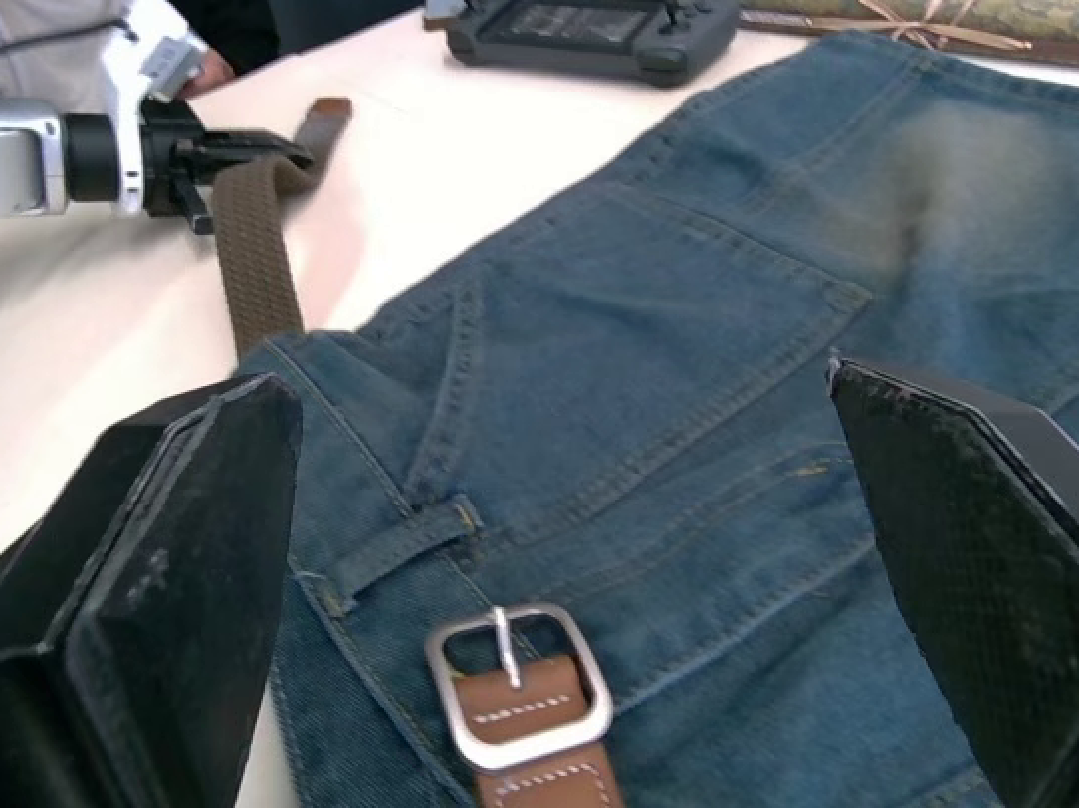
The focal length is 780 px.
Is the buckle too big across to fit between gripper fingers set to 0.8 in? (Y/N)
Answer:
Y
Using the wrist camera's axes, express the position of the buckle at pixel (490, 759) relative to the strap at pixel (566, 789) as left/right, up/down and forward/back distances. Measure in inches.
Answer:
0.7 in left / 0.3 in up / 0.0 in forward
